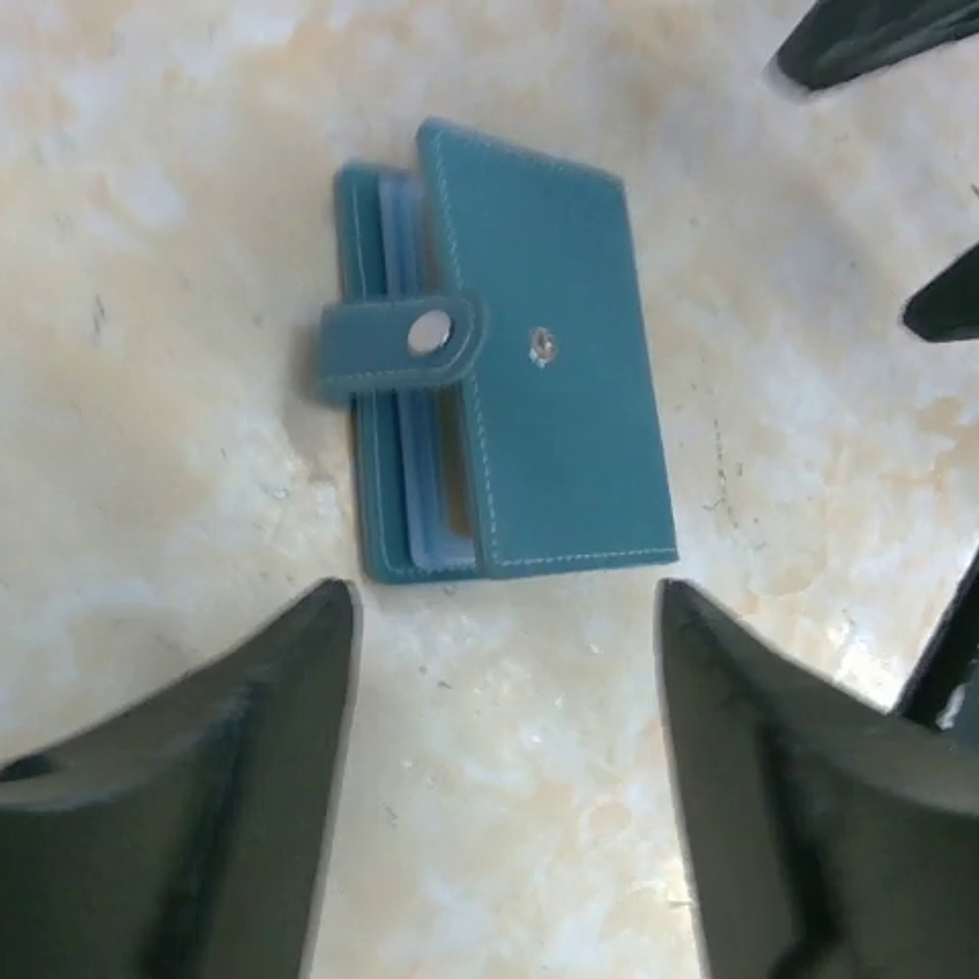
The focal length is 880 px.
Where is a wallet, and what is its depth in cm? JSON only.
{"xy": [486, 362], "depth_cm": 19.0}
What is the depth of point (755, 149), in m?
0.294
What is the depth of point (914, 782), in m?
0.069
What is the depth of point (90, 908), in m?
0.053
